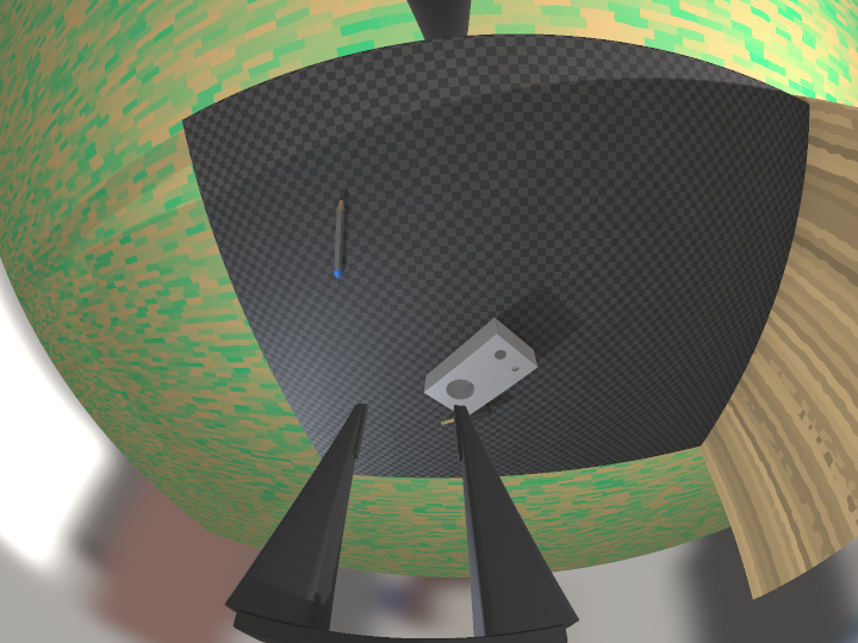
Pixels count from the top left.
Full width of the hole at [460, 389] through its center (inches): 1.5 inches
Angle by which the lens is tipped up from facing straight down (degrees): 34°
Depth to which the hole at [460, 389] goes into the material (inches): 1.0 inches
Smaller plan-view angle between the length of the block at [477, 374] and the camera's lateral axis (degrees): 50°
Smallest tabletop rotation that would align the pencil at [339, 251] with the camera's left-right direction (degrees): 81°
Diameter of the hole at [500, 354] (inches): 0.6 inches
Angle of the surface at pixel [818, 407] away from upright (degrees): 0°
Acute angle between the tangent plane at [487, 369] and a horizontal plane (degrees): 0°
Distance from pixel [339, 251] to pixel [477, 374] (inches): 9.1 inches
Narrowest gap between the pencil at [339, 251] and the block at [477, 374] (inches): 7.1 inches
